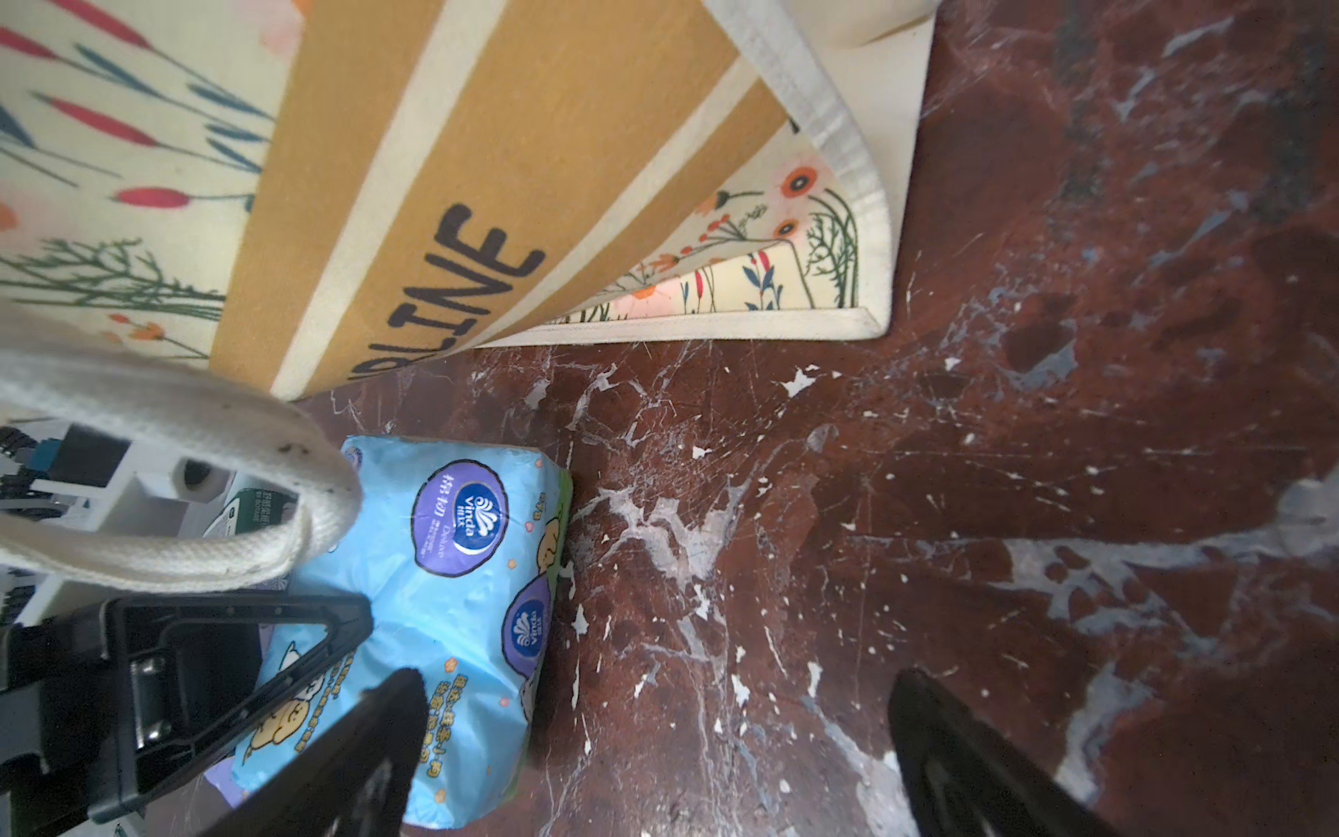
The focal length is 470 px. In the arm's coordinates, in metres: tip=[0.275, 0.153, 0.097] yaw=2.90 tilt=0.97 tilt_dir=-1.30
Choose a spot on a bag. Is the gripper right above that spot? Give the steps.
Bag: pixel (309, 196)
Where the gripper would land: (805, 652)
Offset right in the image ≈ -0.056 m
Offset up in the image ≈ 0.098 m
Image right, in the arm's axes = (cos(yaw), sin(yaw)) = (cos(2.90), sin(2.90)) = (-0.971, 0.239)
Image up, in the arm's axes = (-sin(yaw), cos(yaw)) = (-0.239, -0.971)
Move = offset right · image right + offset up · image up = -0.056 · (-0.971, 0.239) + 0.098 · (-0.239, -0.971) = (0.031, -0.109) m
Target = tip + move = (0.275, 0.153) + (0.031, -0.109) = (0.306, 0.044) m
Distance to move = √(0.031² + (-0.109)²) = 0.113 m
Lined up (within 0.02 m)? 0.113 ≥ 0.02, so no
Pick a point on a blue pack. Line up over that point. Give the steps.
Blue pack: pixel (448, 550)
Where the gripper would land: (805, 652)
Offset right in the image ≈ -0.128 m
Offset up in the image ≈ 0.033 m
Image right, in the arm's axes = (cos(yaw), sin(yaw)) = (cos(2.90), sin(2.90)) = (-0.971, 0.239)
Image up, in the arm's axes = (-sin(yaw), cos(yaw)) = (-0.239, -0.971)
Move = offset right · image right + offset up · image up = -0.128 · (-0.971, 0.239) + 0.033 · (-0.239, -0.971) = (0.116, -0.063) m
Target = tip + move = (0.275, 0.153) + (0.116, -0.063) = (0.391, 0.090) m
Distance to move = √(0.116² + (-0.063)²) = 0.132 m
Already lined up (within 0.02 m)? 0.132 ≥ 0.02, so no
